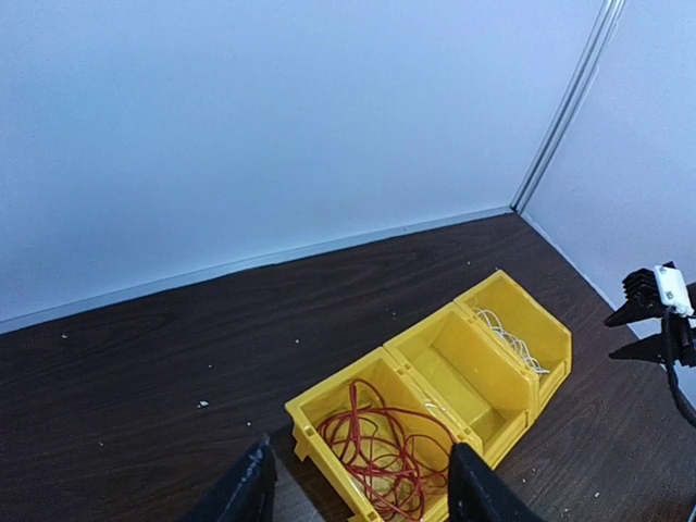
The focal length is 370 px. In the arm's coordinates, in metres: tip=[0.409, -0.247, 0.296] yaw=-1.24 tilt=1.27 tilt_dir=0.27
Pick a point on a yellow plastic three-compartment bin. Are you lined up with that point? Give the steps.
Yellow plastic three-compartment bin: at (446, 369)
Going straight down, the gripper lands: below the picture
Gap right in the picture ≈ 0.167 m
Gap up in the picture ≈ 0.221 m
Picture right, in the arm's axes = (cos(yaw), sin(yaw)) = (cos(-1.24), sin(-1.24)) = (0.325, -0.946)
Picture up, in the arm's axes = (-sin(yaw), cos(yaw)) = (0.946, 0.325)
Move = gap right · picture right + gap up · picture up = 0.167 · (0.325, -0.946) + 0.221 · (0.946, 0.325) = (0.263, -0.086) m
New position = tip + move = (0.409, -0.247) + (0.263, -0.086) = (0.672, -0.333) m
Length of the move = √(0.263² + (-0.086)²) = 0.277 m
Lined up (within 0.02 m)? 0.277 ≥ 0.02, so no
